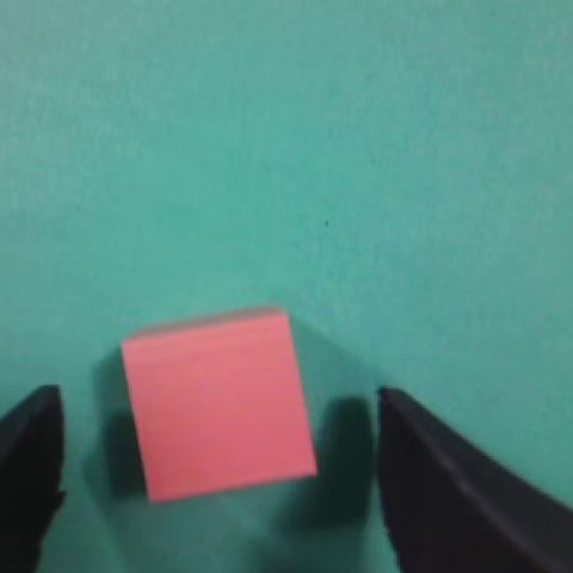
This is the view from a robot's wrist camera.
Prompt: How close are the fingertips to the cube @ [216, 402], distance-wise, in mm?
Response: 12

